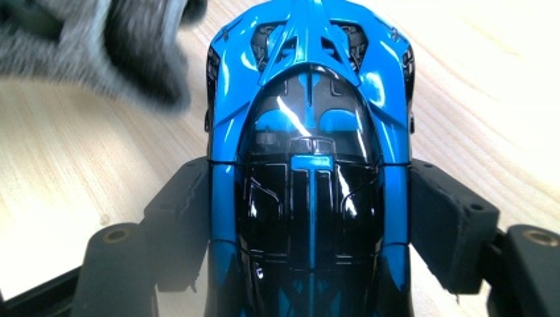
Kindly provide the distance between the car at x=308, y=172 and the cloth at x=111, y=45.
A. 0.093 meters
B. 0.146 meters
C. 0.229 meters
A.
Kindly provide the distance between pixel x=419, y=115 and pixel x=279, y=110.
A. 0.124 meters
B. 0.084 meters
A.
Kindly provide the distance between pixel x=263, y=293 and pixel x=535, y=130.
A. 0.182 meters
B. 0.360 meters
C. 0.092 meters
A.
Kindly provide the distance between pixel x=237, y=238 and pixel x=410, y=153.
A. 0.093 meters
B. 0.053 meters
B.
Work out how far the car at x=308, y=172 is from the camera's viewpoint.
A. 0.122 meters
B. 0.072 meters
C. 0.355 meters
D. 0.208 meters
B.
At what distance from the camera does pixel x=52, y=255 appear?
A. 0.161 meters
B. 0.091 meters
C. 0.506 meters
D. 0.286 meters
A.
